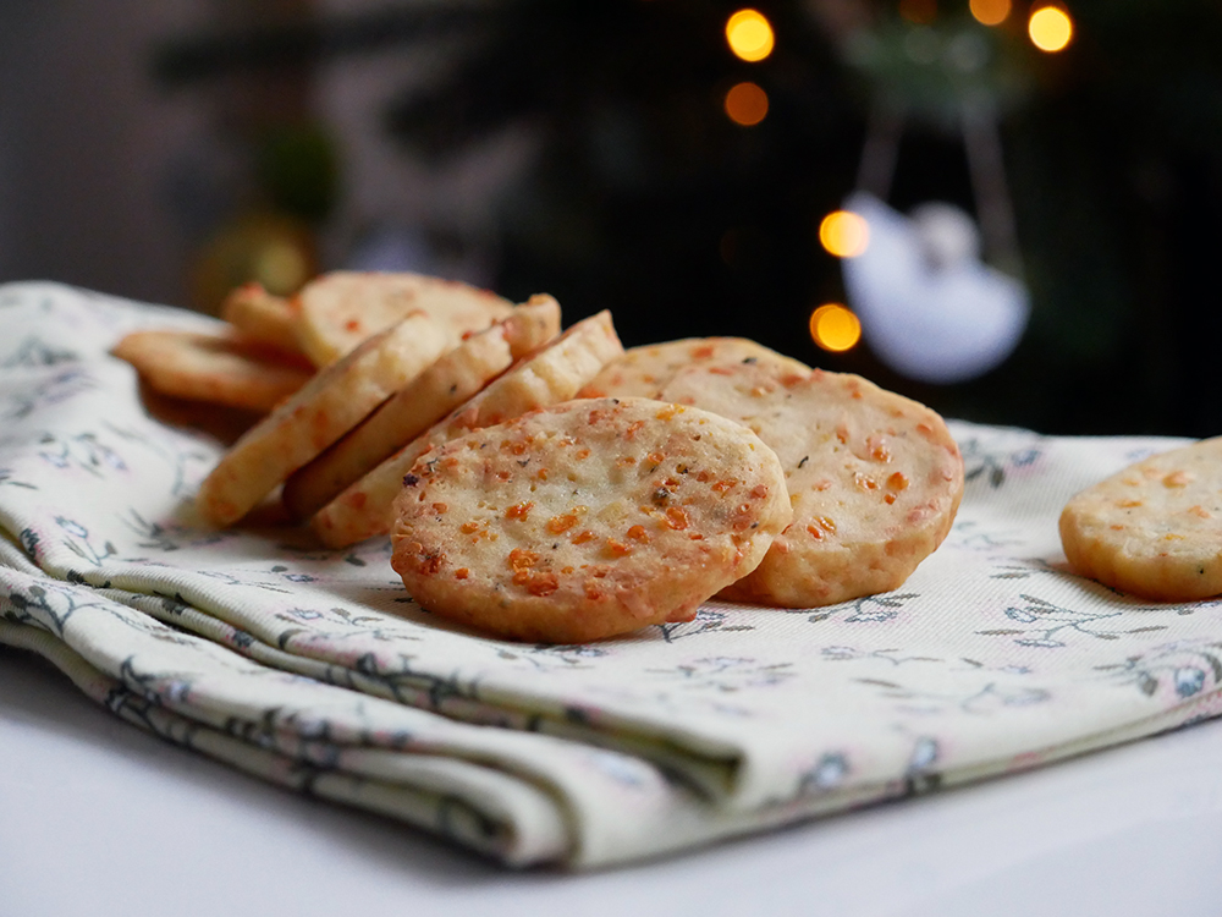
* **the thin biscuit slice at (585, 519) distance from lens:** 27.0 centimetres
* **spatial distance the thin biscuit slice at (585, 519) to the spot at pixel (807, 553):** 3.5 centimetres
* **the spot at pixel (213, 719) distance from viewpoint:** 23.2 centimetres
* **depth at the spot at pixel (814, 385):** 31.1 centimetres
